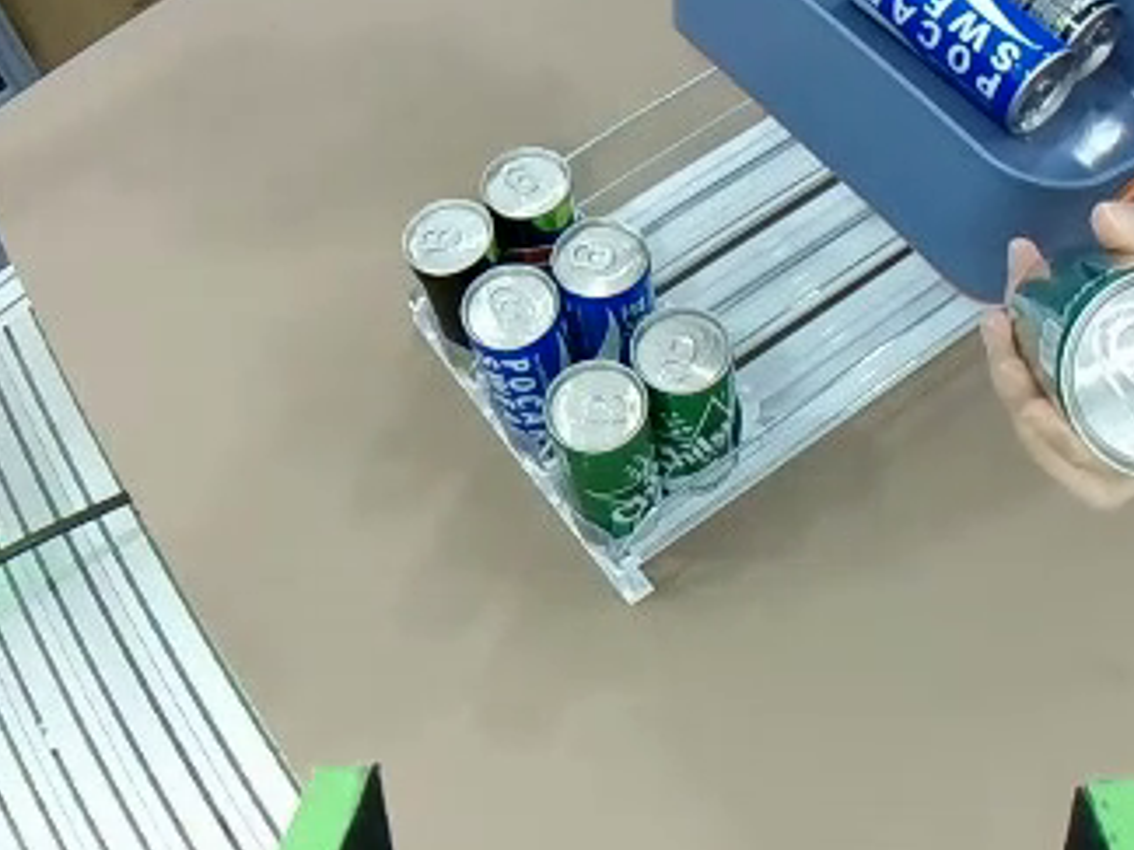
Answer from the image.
If you swept your gaze across the photo from one side edge to the other, which edge, left or right, should you start from to reach the blue can at 1013,71 as early as possible?
=> Right.
Would swinging the camera left bring the rack at 834,316 closer to the middle of the image?
=> No.
If the photo is rotated 90 degrees clockwise, which ends up farther left: the green can at 603,414 or the blue can at 1013,71?
=> The green can.
Using pixel coordinates with the origin at the top-left corner, does the blue can at 1013,71 have a larger x value than the green can at 603,414?
=> Yes.
